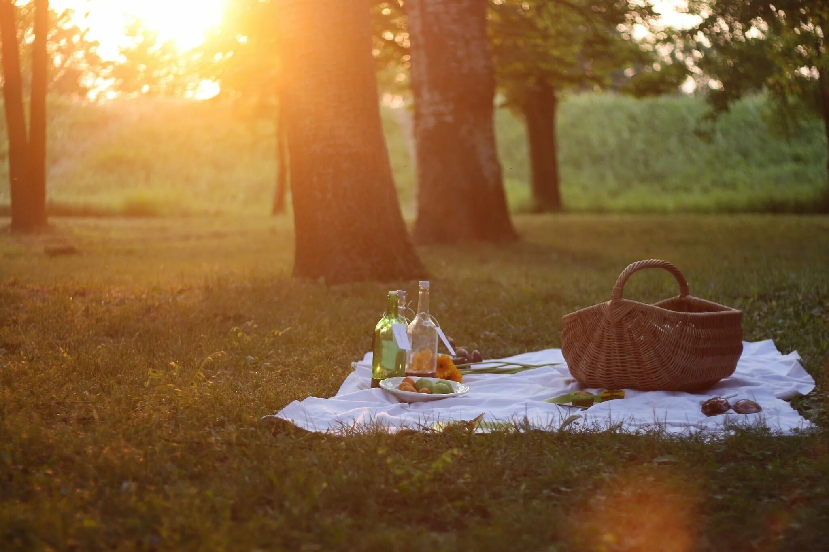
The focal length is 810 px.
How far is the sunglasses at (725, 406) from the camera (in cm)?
450.0
